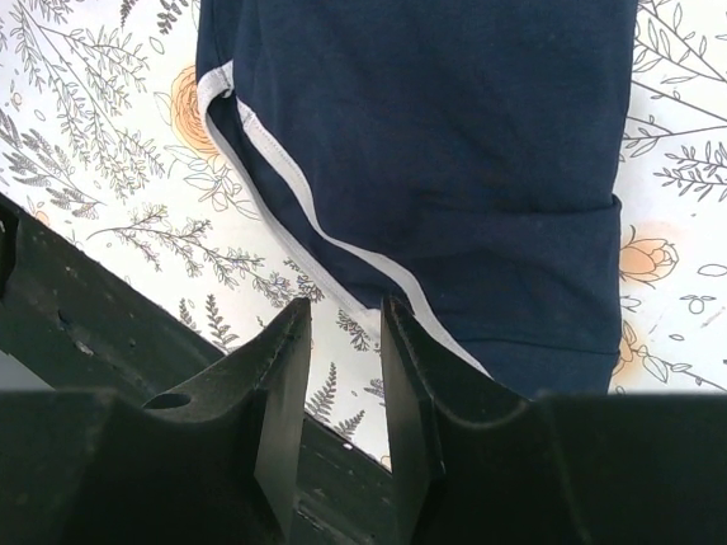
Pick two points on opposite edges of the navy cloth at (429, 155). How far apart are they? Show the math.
Actual size ≈ 14.6 cm
Endpoints: (229, 142), (615, 167)
Size in the image = √((615 - 229)² + (167 - 142)²) = 387 px
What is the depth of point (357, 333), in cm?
22.8
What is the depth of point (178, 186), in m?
0.239
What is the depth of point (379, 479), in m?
0.253
